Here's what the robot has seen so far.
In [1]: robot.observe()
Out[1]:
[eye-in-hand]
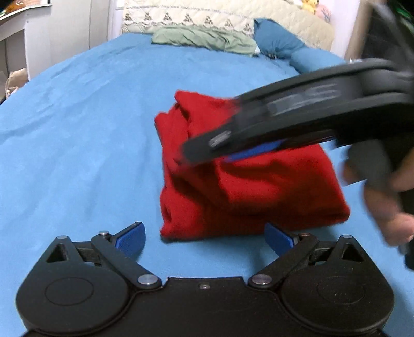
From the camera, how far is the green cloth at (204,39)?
86.9 cm.
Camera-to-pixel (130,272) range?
6.5 cm.
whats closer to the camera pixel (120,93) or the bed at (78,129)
The bed at (78,129).
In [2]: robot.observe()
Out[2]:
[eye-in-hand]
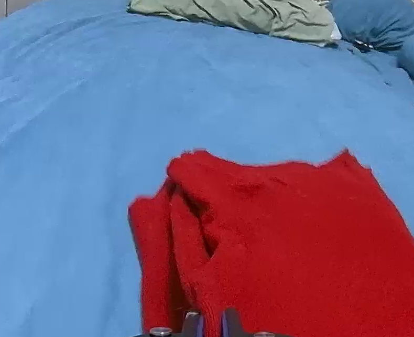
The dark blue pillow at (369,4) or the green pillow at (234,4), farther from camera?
The dark blue pillow.
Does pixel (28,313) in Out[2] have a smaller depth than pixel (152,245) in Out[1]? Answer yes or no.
No.
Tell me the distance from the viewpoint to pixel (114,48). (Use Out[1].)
59.8 cm.
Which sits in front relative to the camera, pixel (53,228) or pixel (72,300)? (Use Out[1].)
Pixel (72,300).
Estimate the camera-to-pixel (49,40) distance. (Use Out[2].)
66.1 cm.
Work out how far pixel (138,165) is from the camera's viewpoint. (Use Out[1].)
20.0 cm.
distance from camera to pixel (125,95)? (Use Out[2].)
49.8 cm.
